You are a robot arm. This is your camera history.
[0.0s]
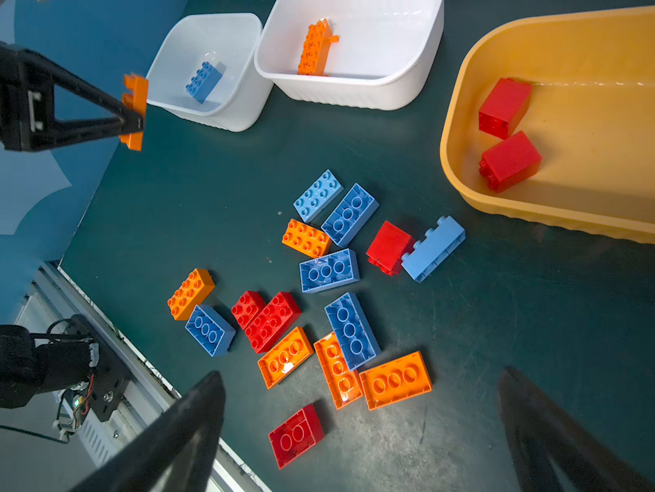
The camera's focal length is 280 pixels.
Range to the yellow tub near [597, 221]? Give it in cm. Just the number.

17.8

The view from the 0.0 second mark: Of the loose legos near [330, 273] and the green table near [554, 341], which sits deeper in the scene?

loose legos

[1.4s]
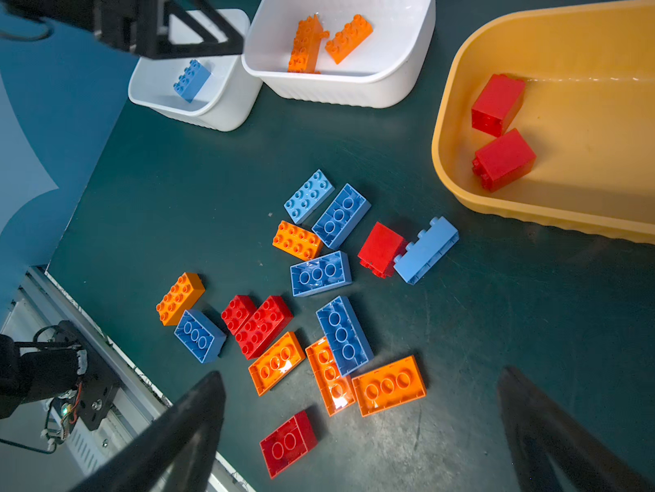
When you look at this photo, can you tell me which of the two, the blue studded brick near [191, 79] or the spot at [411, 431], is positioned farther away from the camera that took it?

blue studded brick near [191, 79]

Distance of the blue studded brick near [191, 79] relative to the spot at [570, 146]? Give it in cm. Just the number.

56.1

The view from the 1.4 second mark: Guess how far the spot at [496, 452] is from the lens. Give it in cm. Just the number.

22.1

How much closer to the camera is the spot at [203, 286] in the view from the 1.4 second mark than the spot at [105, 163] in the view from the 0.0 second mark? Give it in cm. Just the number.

24.1

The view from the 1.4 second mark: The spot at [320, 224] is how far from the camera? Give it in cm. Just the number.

32.2

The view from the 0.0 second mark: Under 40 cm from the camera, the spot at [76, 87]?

yep

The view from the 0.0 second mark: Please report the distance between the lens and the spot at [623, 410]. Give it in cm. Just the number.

19.4

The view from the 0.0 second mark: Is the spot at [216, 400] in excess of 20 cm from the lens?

nope

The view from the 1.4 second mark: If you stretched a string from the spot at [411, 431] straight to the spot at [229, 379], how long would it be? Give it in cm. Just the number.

22.2

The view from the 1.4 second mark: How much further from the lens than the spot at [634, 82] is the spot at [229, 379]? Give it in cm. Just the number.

13.5

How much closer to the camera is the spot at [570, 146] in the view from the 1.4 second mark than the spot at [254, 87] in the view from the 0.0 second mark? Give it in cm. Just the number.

16.9

